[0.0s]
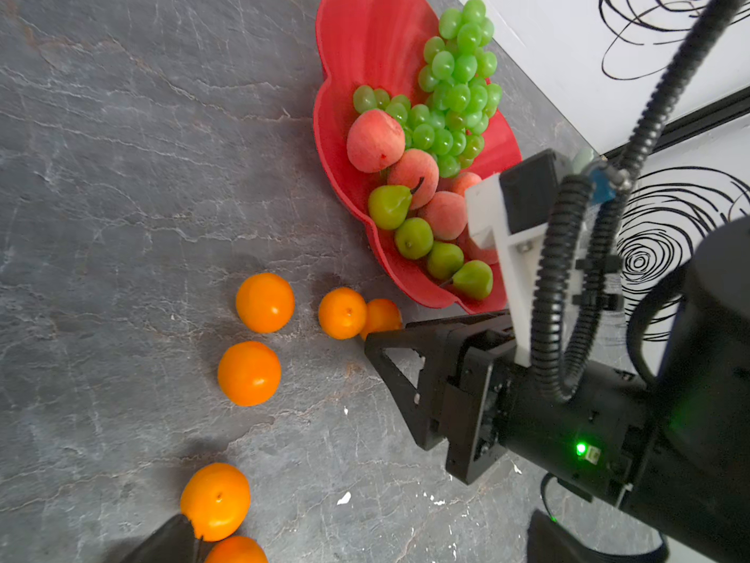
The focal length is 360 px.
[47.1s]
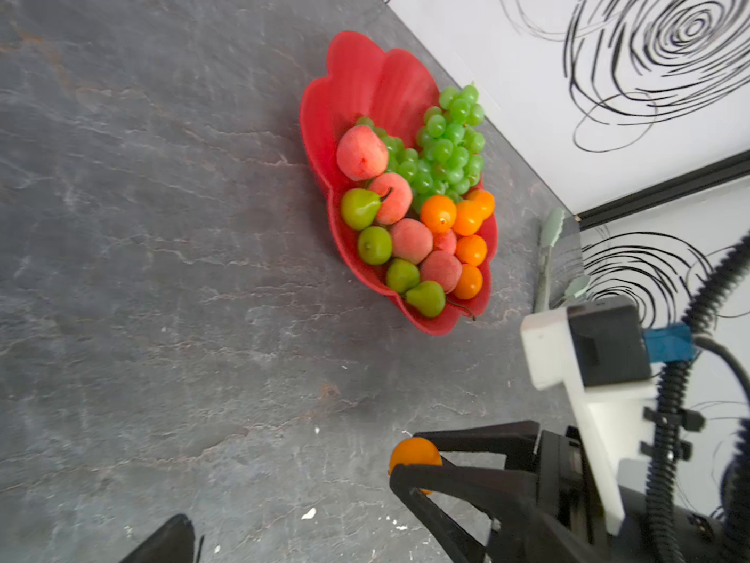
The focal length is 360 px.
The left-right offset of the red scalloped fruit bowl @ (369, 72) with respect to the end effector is 7 millimetres right.
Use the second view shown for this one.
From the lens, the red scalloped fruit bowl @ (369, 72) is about 319 millimetres away.
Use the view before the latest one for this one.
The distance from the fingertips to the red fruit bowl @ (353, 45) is 310 millimetres.
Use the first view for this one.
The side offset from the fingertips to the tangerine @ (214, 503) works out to 68 millimetres left.
